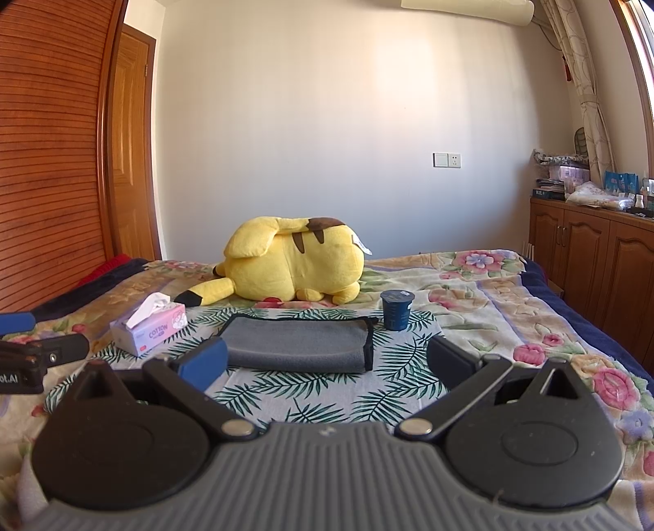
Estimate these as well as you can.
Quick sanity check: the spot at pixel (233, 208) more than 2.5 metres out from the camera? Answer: No
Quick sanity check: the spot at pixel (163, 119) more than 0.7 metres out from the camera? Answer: Yes
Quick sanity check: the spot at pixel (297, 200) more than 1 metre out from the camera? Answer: Yes
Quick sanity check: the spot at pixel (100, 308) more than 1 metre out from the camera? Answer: No
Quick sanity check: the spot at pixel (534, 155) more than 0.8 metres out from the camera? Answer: Yes
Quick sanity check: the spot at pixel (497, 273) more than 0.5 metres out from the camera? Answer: Yes
